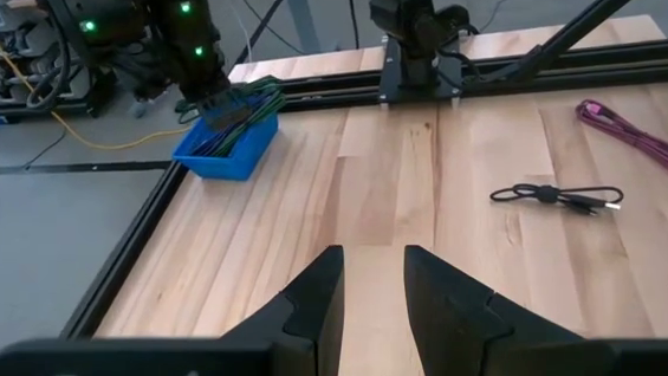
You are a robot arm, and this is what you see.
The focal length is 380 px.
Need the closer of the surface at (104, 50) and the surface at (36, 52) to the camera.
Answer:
The surface at (104, 50).
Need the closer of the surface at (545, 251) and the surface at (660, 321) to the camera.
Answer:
The surface at (660, 321).
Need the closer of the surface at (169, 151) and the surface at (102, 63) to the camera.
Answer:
The surface at (102, 63).
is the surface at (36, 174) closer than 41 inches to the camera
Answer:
Nope.
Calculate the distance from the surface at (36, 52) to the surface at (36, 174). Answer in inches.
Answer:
About 29.5 inches.
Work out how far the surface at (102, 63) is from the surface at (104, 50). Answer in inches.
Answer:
About 0.5 inches.
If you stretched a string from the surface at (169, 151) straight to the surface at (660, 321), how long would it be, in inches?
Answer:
About 89.1 inches.
